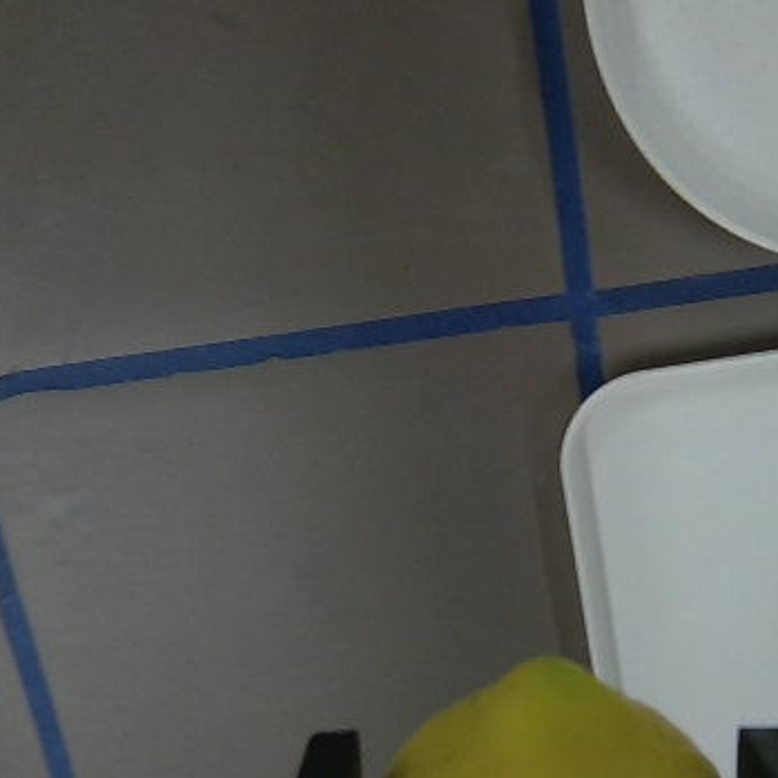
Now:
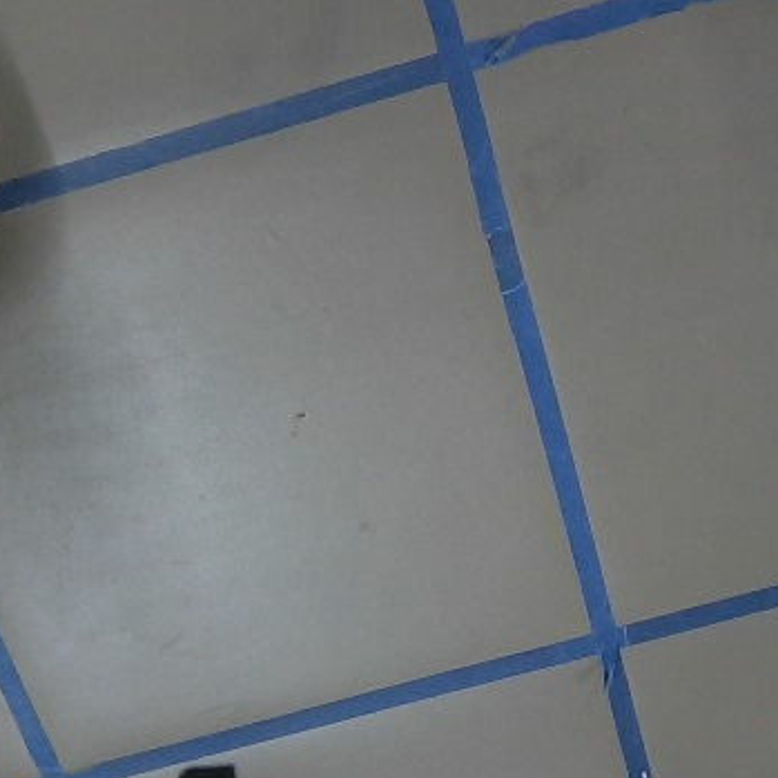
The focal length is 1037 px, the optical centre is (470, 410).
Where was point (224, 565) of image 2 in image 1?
out of view
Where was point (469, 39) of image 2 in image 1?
out of view
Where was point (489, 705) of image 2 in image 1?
out of view
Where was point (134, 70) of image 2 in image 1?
out of view
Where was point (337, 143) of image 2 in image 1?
out of view
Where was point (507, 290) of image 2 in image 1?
out of view
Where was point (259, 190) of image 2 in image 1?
out of view
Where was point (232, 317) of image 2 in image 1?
out of view
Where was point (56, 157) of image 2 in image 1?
out of view
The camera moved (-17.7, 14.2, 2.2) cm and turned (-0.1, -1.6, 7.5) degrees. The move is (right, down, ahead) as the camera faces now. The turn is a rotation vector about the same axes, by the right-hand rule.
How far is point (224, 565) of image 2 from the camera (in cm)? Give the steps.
Same point in image 1: out of view, so can't triangulate
Depth by eye ≈ 42.2 cm
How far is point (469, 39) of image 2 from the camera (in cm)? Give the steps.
Same point in image 1: out of view, so can't triangulate
Depth by eye ≈ 36.7 cm
